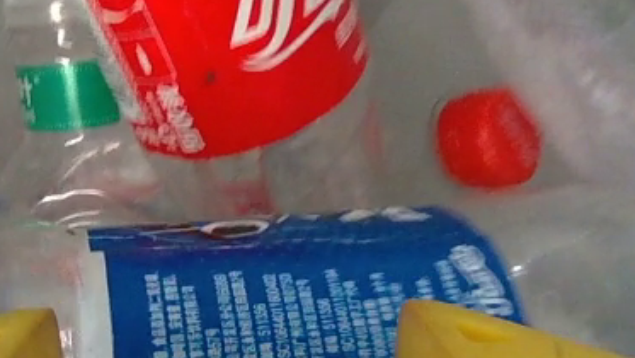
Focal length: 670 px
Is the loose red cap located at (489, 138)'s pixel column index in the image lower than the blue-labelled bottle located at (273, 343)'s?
no
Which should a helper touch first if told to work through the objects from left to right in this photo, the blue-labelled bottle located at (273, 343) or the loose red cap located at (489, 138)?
the blue-labelled bottle
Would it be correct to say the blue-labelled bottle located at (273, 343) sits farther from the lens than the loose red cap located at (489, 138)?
no
